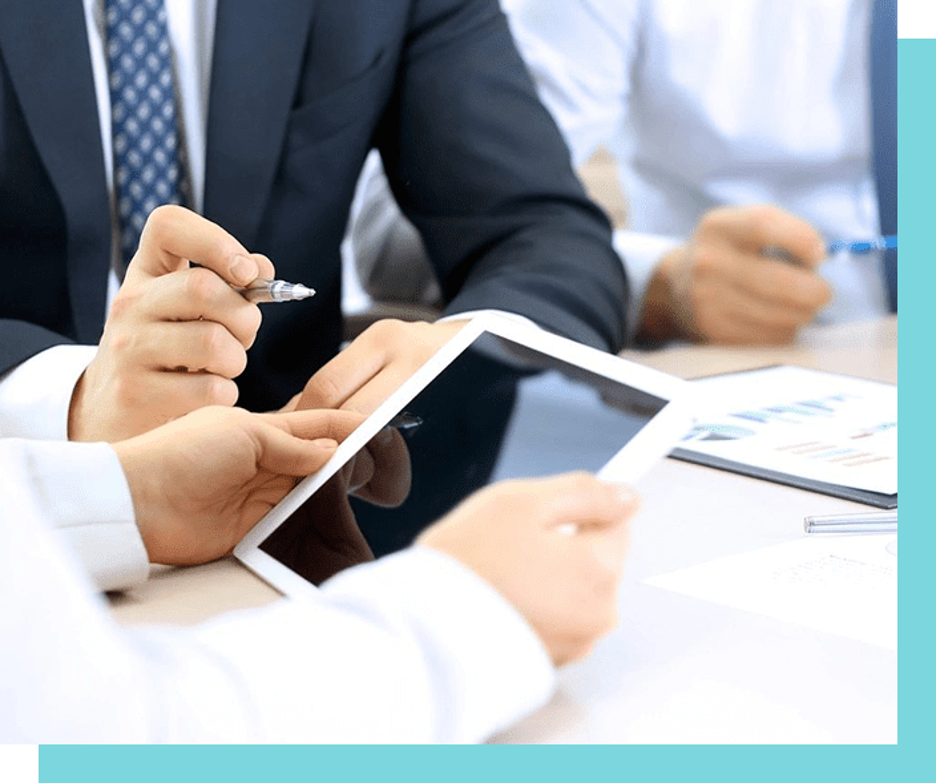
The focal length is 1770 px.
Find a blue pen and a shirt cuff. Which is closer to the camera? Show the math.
Blue pen: pixel (836, 247), depth ≈ 147.6 cm
Shirt cuff: pixel (462, 640), depth ≈ 66.7 cm
Comparison: 66.7 < 147.6
Answer: shirt cuff
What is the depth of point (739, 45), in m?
2.096
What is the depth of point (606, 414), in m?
0.797
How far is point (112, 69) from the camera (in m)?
1.277
